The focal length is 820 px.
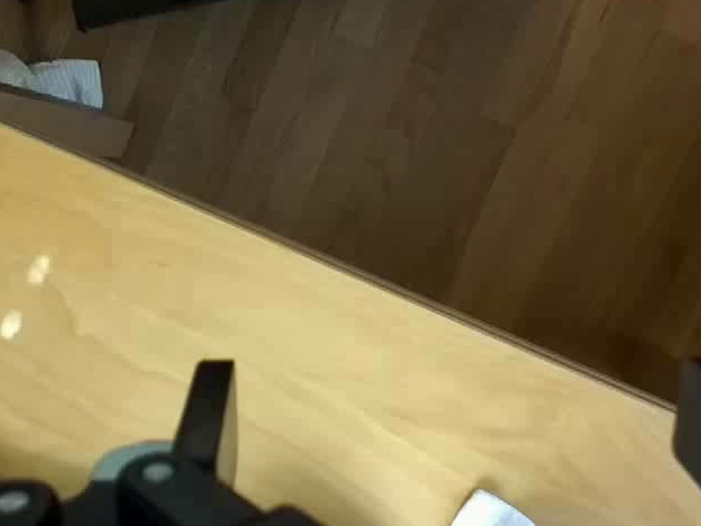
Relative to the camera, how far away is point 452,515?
445mm

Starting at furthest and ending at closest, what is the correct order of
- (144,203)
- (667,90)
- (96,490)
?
(667,90), (144,203), (96,490)

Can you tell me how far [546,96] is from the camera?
121.6 centimetres

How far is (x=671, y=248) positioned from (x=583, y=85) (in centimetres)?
27.0

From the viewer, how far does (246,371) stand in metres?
0.44

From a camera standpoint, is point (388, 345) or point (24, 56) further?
point (24, 56)

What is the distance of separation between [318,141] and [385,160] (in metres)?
0.10

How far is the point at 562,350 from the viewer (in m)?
1.25

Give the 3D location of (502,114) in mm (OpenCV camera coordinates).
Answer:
(220, -216, 1221)

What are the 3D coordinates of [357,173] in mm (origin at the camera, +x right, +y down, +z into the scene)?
(10, -133, 1239)

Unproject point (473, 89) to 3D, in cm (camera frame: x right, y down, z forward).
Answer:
(17.8, -25.2, 121.9)

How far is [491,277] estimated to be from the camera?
49.00 inches

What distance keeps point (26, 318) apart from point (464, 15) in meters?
0.93

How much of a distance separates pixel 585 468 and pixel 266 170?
88.1 centimetres

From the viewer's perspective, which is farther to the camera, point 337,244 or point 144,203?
point 337,244

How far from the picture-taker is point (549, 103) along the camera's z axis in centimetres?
121.7

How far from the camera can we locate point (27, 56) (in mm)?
1251

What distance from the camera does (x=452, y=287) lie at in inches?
49.17

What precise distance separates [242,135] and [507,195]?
40.5cm

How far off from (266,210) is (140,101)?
255 mm

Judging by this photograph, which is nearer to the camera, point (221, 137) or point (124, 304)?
point (124, 304)

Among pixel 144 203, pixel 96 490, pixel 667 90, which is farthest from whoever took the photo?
pixel 667 90

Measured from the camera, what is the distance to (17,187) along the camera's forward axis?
1.424 feet
